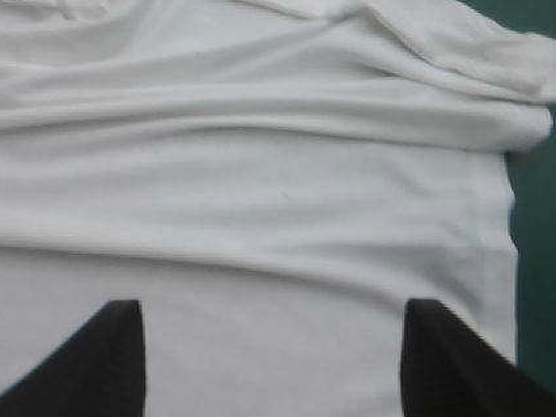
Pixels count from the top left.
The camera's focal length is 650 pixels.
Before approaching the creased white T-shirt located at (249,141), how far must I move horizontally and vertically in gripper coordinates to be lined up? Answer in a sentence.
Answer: Move the gripper 0.013 m left and 0.050 m down.
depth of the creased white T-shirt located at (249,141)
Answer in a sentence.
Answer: The creased white T-shirt sits about 0.398 m away.
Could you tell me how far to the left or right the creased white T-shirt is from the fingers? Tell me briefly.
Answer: Looks like 0.013 m left.
